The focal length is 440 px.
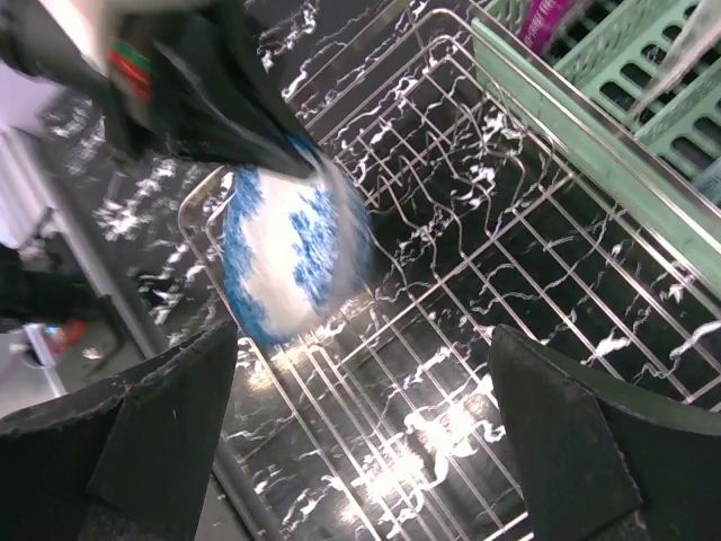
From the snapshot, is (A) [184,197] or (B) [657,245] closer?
(B) [657,245]

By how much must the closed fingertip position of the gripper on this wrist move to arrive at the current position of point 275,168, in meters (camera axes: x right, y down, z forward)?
(-0.048, -0.079, 0.098)

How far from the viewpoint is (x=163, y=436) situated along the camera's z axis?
0.096 m

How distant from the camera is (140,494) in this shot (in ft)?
0.283

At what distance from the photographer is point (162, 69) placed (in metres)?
0.165

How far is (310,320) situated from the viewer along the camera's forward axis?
26.3 cm

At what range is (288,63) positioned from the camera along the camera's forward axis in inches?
20.44

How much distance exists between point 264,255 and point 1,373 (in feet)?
1.788

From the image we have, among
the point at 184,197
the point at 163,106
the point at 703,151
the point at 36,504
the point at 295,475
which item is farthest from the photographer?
the point at 184,197

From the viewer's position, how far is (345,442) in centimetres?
43.5

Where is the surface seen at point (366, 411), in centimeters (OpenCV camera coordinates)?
(0.2, 13.4, 43.2)

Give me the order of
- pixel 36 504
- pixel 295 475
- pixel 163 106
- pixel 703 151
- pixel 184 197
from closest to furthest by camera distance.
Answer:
1. pixel 36 504
2. pixel 163 106
3. pixel 703 151
4. pixel 295 475
5. pixel 184 197

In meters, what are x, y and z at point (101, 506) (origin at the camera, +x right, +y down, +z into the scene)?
(-0.045, 0.039, 0.074)

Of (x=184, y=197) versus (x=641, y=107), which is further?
(x=184, y=197)

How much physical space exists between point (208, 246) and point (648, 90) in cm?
47.1

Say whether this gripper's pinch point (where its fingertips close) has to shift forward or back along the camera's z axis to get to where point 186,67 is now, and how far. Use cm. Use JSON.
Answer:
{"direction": "forward", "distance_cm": 2.0}

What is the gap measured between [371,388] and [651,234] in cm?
28.8

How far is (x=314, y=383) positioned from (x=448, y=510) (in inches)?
6.78

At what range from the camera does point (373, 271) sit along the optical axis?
0.452m

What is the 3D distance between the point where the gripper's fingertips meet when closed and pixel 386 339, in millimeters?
292

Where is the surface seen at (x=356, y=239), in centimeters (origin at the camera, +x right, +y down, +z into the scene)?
(-0.5, -2.0, 25.3)

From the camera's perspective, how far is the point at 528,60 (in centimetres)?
33.1

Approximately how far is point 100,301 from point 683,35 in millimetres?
672

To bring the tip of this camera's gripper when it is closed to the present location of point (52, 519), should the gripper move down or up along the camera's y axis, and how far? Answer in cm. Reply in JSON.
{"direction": "down", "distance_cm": 1.7}

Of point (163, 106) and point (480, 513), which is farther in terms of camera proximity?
point (480, 513)

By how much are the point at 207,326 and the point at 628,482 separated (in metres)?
0.485

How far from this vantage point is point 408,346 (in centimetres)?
42.9
